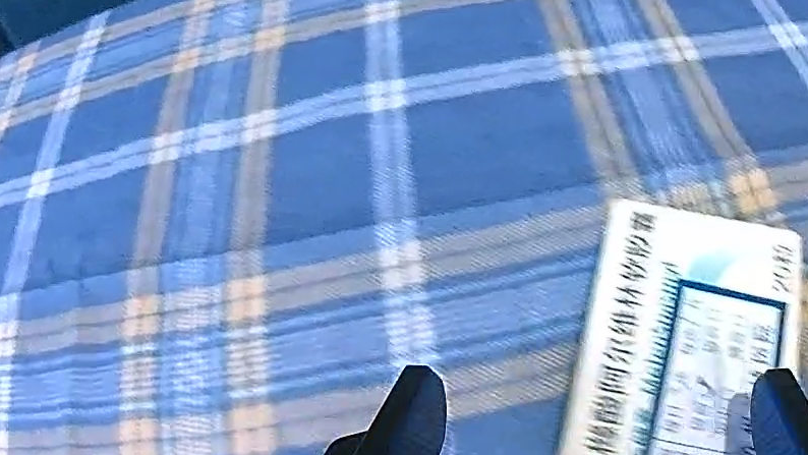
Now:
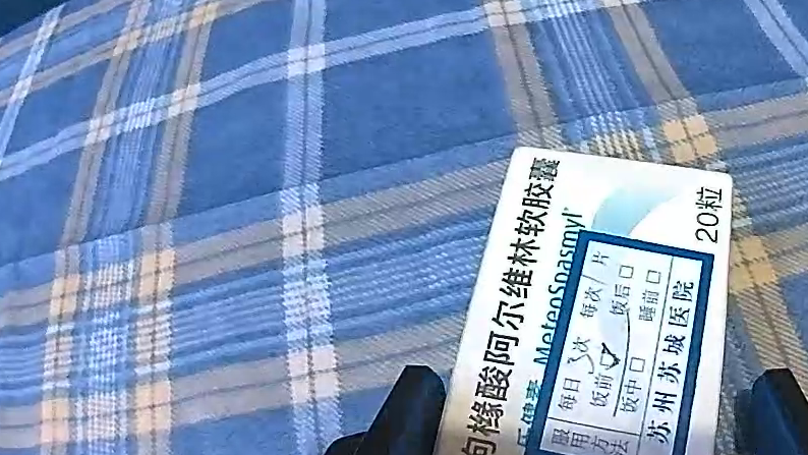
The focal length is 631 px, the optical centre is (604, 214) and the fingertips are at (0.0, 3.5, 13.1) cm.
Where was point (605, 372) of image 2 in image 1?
[702, 401]
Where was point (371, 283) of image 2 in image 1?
[474, 316]
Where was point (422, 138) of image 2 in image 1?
[511, 181]
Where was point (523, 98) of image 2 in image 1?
[602, 147]
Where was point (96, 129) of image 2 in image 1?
[162, 148]
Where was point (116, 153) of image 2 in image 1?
[188, 174]
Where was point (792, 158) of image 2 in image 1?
out of view
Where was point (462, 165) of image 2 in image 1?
[553, 209]
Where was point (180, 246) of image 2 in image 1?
[271, 274]
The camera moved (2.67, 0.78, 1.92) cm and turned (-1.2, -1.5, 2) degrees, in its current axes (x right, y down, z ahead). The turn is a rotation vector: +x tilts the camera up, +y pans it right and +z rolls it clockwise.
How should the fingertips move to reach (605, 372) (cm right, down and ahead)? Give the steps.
Same point in image 1: (702, 401)
Lens distortion: small
Without the rotation = (702, 401) rotated by (1.2, 1.5, -2) degrees = (725, 384)
Parallax in x = 725 − 605 = 120 px
Pixels from centre = 725 − 604 = 121 px
Depth = (focal length × move right − pixels from centre × move ahead) ÷ parallax = (631 × 2.67 − 121 × 1.92) ÷ 120 = (1684.77 − 232.32) ÷ 120 = 1452.45 ÷ 120 = 12.1 cm
Right of the camera = (x − centre x) × depth ÷ focal length = (605 − 604) × 12.1 ÷ 631 = 0.0 cm
Down from the camera = (y − centre y) × depth ÷ focal length = (372 − 214) × 12.1 ÷ 631 = 3.0 cm
Offset = (right, down, depth) − fingertips = (0.0, 3.0, 12.1) − (0.0, 3.5, 13.1) = (0.0, -0.5, -1.0) cm
Between the fingers? yes
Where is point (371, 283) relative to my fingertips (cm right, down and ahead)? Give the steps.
Same point in image 1: (474, 316)
Lens distortion: small
Without the rotation = (474, 316) rotated by (1.2, 1.5, -2) degrees = (495, 306)
Parallax in x = 495 − 371 = 124 px
Pixels from centre = 495 − 604 = -109 px
Depth = (focal length × move right − pixels from centre × move ahead) ÷ parallax = (631 × 2.67 − (-109) × 1.92) ÷ 124 = (1684.77 − (-209.28)) ÷ 124 = 1894.05 ÷ 124 = 15.3 cm
Right of the camera ≈ -5.9 cm
Down from the camera ≈ 1.8 cm
Offset = (right, down, depth) − fingertips = (-5.9, 1.8, 15.3) − (0.0, 3.5, 13.1) = (-5.9, -1.7, 2.2) cm
Between the fingers? no
